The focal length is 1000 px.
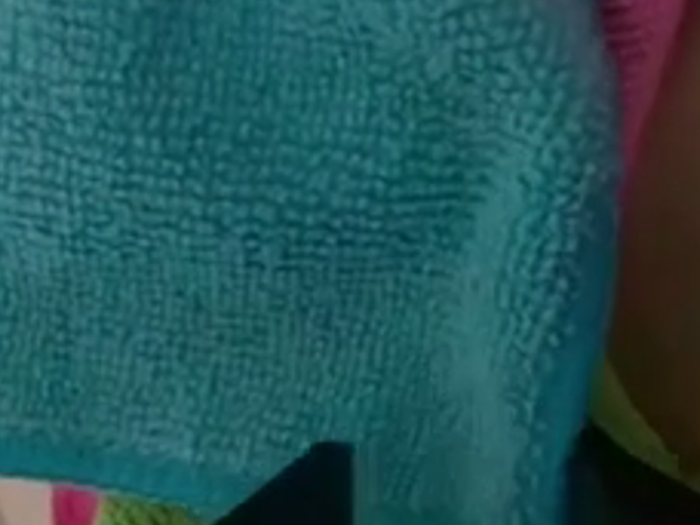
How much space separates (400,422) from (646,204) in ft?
0.155

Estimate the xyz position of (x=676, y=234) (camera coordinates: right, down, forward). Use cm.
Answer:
(4.4, -0.4, 13.2)

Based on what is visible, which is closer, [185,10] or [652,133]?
[185,10]

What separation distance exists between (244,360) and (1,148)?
0.122 feet

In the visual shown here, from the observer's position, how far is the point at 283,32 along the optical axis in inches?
4.17

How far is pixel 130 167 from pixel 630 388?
3.02 inches

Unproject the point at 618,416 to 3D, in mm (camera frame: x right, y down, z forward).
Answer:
(35, 20, 128)

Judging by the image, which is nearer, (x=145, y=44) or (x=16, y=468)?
(x=145, y=44)

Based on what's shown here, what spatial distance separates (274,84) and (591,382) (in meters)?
0.046

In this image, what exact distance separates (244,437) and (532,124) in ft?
0.172

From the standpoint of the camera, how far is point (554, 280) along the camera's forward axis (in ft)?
0.325

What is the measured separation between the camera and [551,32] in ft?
0.315

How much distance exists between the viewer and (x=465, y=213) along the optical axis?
0.105m

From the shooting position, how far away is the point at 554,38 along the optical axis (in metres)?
0.096

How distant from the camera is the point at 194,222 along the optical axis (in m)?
0.114

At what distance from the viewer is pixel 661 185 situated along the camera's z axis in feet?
0.431

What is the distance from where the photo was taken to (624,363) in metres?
0.141

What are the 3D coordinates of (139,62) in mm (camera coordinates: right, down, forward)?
(-23, -21, 110)

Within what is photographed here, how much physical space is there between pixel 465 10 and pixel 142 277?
49 millimetres

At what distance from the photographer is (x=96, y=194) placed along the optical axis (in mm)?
116
